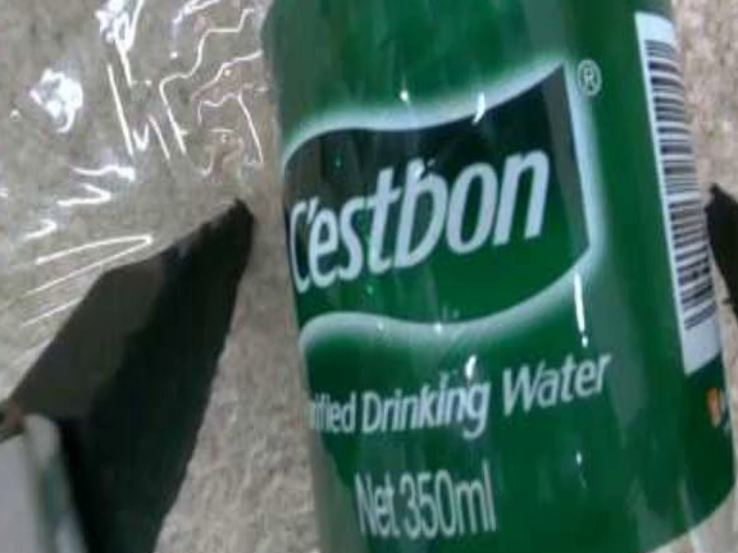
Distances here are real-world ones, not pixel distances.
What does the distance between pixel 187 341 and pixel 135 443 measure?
18 mm

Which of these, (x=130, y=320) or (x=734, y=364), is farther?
(x=734, y=364)

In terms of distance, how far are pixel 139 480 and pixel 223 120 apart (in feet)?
0.18

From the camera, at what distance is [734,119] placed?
12.8cm

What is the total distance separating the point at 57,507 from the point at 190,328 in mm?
34

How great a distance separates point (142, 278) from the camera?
0.328 feet

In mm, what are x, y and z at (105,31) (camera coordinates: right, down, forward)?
(-50, -35, 123)

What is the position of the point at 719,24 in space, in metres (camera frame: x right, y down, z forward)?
(0.077, -0.041, 0.127)

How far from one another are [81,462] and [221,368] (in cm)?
4.8

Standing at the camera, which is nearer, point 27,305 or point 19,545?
point 19,545

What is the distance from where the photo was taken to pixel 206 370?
4.45 inches

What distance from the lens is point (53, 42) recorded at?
0.404ft

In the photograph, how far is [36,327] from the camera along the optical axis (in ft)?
0.41

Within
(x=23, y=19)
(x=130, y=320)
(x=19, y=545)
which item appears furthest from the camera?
(x=23, y=19)

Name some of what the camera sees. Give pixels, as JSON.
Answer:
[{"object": "green-label bottle", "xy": [491, 236]}]

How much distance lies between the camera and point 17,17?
4.84 inches

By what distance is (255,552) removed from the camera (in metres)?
0.13

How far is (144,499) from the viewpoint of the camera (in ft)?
0.30
